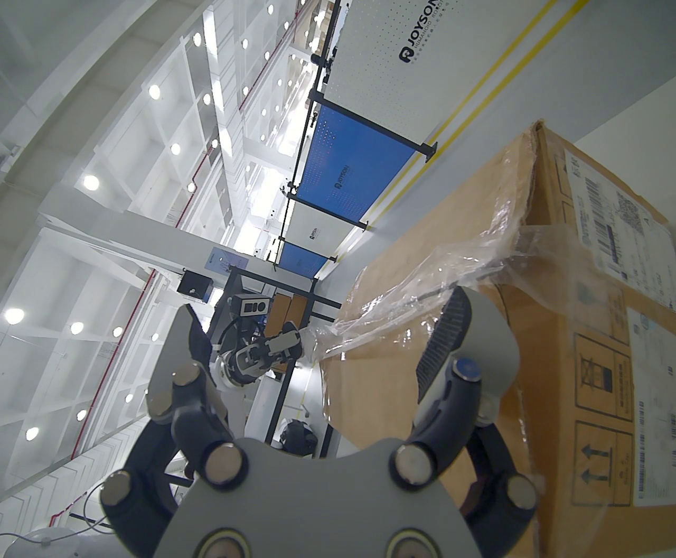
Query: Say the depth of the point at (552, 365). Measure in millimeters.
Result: 97 millimeters
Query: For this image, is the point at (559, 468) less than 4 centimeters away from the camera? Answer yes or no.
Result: no
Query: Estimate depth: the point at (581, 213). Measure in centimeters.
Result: 11.8 centimeters
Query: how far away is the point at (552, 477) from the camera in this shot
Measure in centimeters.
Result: 8.4 centimeters
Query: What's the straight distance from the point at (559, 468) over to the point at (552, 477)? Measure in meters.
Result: 0.004 meters
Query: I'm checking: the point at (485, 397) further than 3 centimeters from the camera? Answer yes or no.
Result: yes
